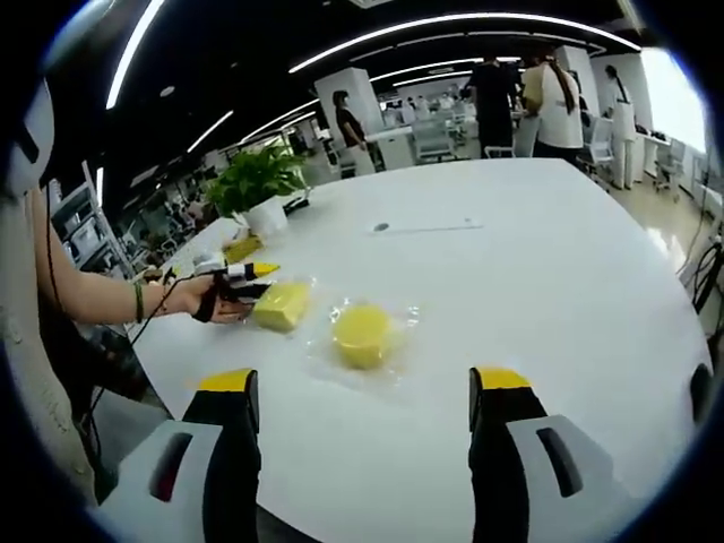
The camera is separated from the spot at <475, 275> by 14.1 inches.
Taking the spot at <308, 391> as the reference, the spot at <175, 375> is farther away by 3.1 inches.
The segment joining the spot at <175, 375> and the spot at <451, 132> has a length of 133.9 inches.
